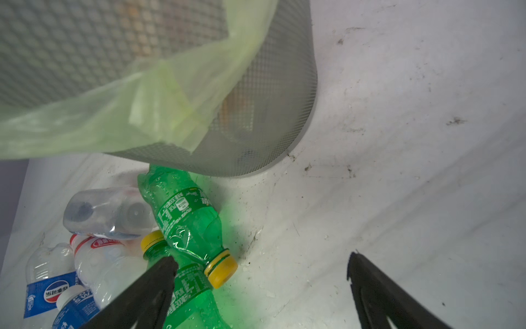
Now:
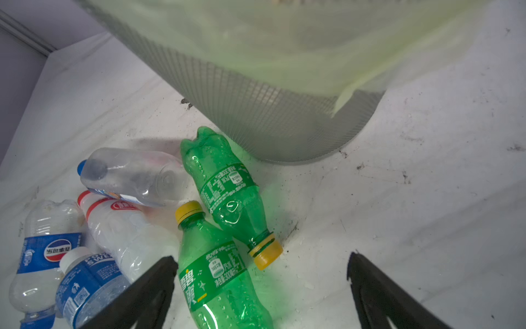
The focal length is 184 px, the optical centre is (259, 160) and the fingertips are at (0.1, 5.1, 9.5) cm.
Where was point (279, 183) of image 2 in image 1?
[237, 197]
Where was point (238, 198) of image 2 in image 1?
[185, 224]
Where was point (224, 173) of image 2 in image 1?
[171, 201]
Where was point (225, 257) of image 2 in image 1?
[179, 283]
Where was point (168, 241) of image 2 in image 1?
[138, 271]
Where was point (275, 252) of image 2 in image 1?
[227, 268]
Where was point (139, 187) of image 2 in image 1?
[107, 224]
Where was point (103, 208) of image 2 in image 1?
[86, 247]
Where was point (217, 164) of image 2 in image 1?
[166, 194]
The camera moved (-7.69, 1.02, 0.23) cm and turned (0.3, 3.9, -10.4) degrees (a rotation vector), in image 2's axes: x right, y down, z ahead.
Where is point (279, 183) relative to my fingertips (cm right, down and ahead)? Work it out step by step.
In image 1: (237, 197)
Lens distortion: small
With the camera's turn undone = (237, 197) rotated by (-0.3, -3.9, 10.4) degrees = (218, 193)
Disparity in x = 218 − 279 = -61 px
Pixels from centre = 218 − 259 = -41 px
Depth = (focal length × move right − pixels from centre × move ahead) / disparity = (184 × (-7.69) − (-41) × 0.23) / (-61) = (-1414.96 − (-9.43)) / (-61) = -1405.53 / (-61) = 23.0 cm
Right of the camera ≈ 2.5 cm
Down from the camera ≈ 2.7 cm
From the fingertips = (right, down, depth) − fingertips = (2.5, 2.7, 23.0) − (0.1, 5.1, 9.5) = (2.4, -2.4, 13.5) cm
Would closing now pinch that exact spot? no
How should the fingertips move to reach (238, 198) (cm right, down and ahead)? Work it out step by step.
In image 1: (185, 224)
Lens distortion: small
With the camera's turn undone = (185, 224) rotated by (-0.3, -3.9, 10.4) degrees = (159, 211)
Disparity in x = 159 − 238 = -79 px
Pixels from centre = 159 − 259 = -100 px
Depth = (focal length × move right − pixels from centre × move ahead) / disparity = (184 × (-7.69) − (-100) × 0.23) / (-79) = (-1414.96 − (-23)) / (-79) = -1391.96 / (-79) = 17.6 cm
Right of the camera ≈ -2.0 cm
Down from the camera ≈ 3.4 cm
From the fingertips = (right, down, depth) − fingertips = (-2.0, 3.4, 17.6) − (0.1, 5.1, 9.5) = (-2.1, -1.7, 8.1) cm
Would closing now pinch that exact spot? no
